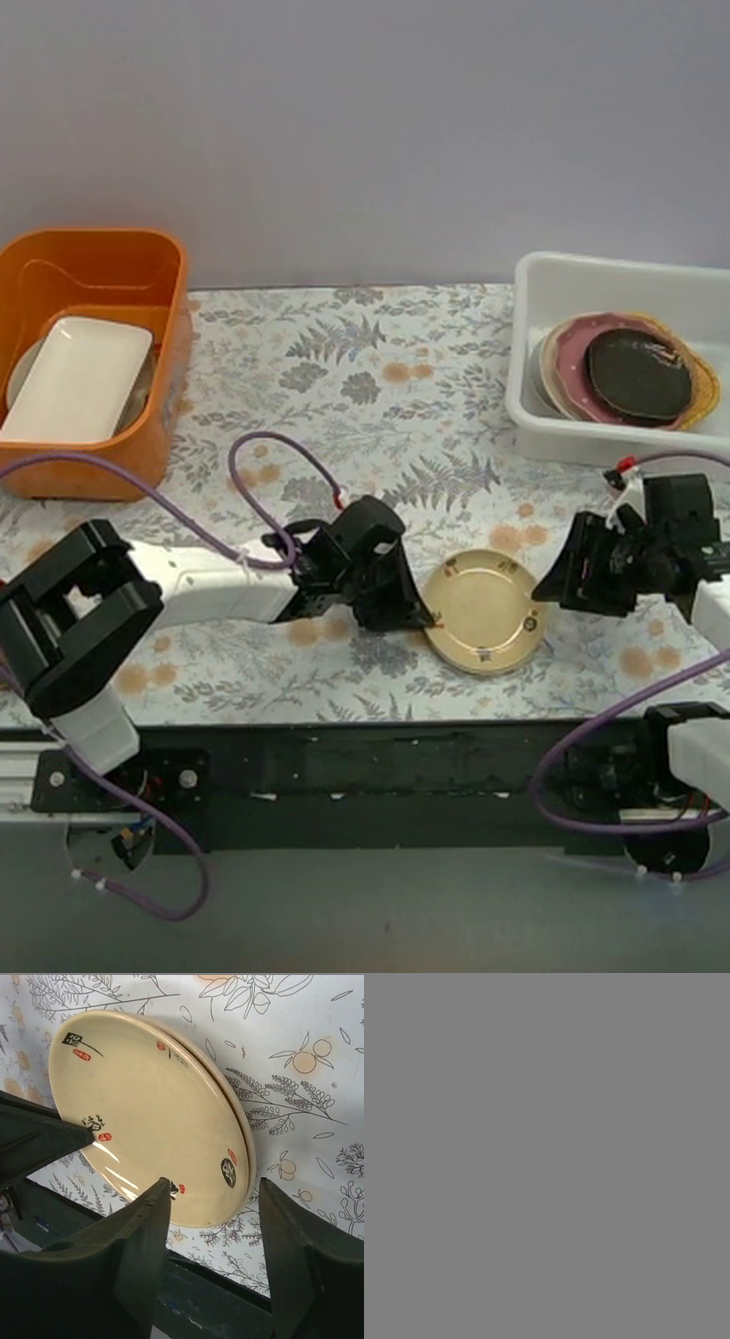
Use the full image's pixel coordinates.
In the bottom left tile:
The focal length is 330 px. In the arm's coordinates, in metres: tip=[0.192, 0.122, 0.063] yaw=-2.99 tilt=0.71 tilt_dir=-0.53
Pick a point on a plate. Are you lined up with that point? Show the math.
Plate: at (144, 1108)
Going straight down, the gripper lands at: (243, 1162)
Error right in the picture: about -0.084 m
Error up in the picture: about 0.010 m
Picture right, in the arm's axes = (cos(yaw), sin(yaw)) = (cos(-2.99), sin(-2.99)) = (-0.989, -0.151)
Picture up, in the arm's axes = (-sin(yaw), cos(yaw)) = (0.151, -0.989)
Move = error right * picture right + error up * picture up = -0.084 * (-0.989, -0.151) + 0.010 * (0.151, -0.989) = (0.085, 0.003) m
Target = tip + move = (0.192, 0.122) + (0.085, 0.003) = (0.277, 0.125) m
Length of the move = sqrt(0.085^2 + 0.003^2) = 0.085 m
Lined up (within 0.02 m)? 0.085 >= 0.02, so no
